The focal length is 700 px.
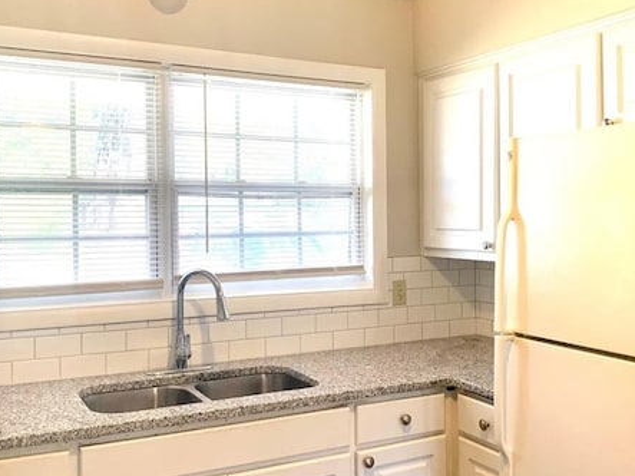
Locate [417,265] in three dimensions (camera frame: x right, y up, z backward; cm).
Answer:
(43, -12, -301)

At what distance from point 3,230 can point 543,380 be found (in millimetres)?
1741

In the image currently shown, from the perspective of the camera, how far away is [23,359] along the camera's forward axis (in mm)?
2314

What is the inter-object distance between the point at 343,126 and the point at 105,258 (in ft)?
3.59

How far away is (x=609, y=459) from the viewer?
161 centimetres

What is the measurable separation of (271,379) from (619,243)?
1.39 meters

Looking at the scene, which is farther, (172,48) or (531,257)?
(172,48)

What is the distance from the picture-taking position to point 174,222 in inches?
101

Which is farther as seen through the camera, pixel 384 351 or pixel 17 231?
pixel 384 351

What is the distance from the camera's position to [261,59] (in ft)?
8.75

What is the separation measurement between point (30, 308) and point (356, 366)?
44.0 inches

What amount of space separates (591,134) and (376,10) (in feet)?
4.87

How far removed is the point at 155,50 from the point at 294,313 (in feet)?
3.60

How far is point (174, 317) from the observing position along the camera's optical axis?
2.53 metres

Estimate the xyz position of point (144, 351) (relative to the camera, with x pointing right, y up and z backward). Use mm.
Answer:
(-613, -404, -2491)

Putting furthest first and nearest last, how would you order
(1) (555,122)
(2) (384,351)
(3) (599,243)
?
1. (2) (384,351)
2. (1) (555,122)
3. (3) (599,243)

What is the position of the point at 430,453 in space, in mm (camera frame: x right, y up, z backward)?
(384, -730, -2349)

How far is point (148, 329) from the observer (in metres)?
2.50

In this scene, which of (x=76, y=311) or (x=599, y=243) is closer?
(x=599, y=243)

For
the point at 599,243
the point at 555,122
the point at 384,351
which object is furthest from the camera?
the point at 384,351

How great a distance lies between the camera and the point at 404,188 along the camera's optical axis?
2.98 m

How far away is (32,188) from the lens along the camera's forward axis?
236cm

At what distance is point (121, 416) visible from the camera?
193cm
